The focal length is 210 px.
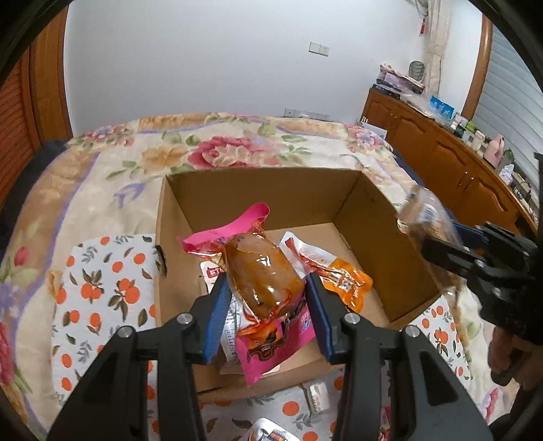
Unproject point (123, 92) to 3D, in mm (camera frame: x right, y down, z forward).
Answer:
(-1050, -953, 986)

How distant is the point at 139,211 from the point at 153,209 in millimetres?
30

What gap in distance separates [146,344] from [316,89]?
1.821 m

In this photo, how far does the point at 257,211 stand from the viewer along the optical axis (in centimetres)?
14.3

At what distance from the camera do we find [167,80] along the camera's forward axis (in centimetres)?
106.8

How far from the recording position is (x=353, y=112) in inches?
63.88

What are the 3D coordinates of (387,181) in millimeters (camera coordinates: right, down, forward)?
(414, -155, 641)

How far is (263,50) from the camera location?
1.093 metres

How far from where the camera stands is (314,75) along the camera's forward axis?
1.310 metres

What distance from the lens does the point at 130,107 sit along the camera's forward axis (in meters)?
1.099

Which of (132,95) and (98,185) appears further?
(132,95)

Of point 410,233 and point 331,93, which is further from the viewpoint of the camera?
point 331,93

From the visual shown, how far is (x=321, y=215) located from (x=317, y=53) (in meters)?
1.543

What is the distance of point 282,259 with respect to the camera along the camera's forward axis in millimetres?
116

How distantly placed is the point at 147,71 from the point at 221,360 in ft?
5.347

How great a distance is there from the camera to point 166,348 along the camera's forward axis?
0.058m

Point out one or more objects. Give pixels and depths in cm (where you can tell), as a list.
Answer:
- open cardboard box (372, 237): 31.2 cm
- orange-print cloth (101, 288): 22.5 cm
- orange packet (339, 274): 30.1 cm
- pink-edged clear packet (261, 271)

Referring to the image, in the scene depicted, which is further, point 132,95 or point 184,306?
point 132,95
